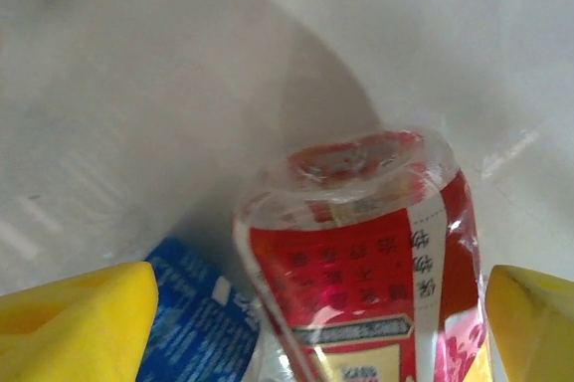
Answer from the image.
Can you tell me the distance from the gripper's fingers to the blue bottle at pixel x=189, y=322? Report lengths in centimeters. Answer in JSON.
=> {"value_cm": 5.3}
